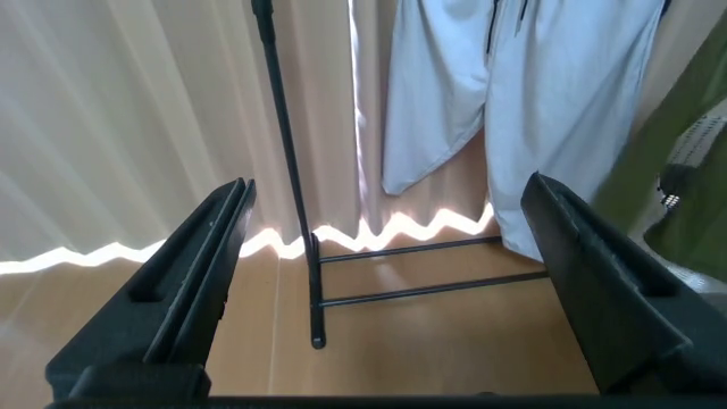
Prompt: Need to know how much deeper the spot at pixel (x=293, y=322) is than the spot at pixel (x=307, y=32). Round it.
Response: Around 0.25 m, I think.

Prompt: Tell me how far into the scene the spot at pixel (x=230, y=132) sits, measured from the camera. Round it.
Response: 1.01 m, roughly.

Prompt: What's the camera's distance to the spot at pixel (x=52, y=116)? Round it.
Response: Looks like 0.93 m.

Prompt: Which lies at the greater depth: the spot at pixel (x=449, y=131) or the spot at pixel (x=385, y=198)?
Response: I'd go with the spot at pixel (x=385, y=198).

